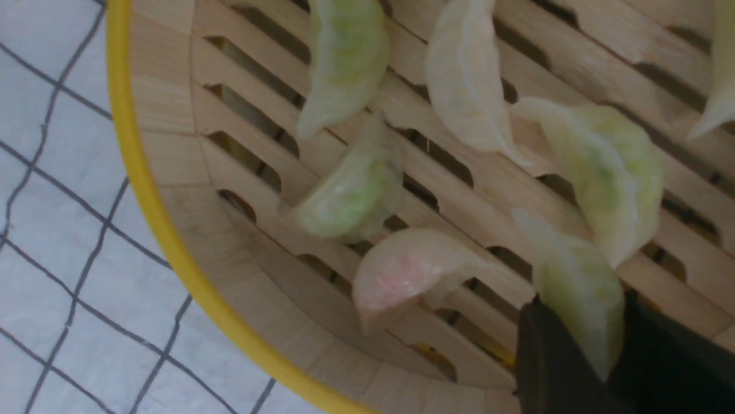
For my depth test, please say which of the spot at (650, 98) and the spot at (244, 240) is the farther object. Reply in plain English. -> Between the spot at (650, 98) and the spot at (244, 240), the greater distance from the camera belongs to the spot at (244, 240).
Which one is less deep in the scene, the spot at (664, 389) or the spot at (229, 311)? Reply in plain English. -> Between the spot at (664, 389) and the spot at (229, 311), the one more in the foreground is the spot at (664, 389).
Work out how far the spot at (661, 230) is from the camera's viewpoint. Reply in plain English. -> From the viewpoint of this photo, the spot at (661, 230) is 16 cm away.
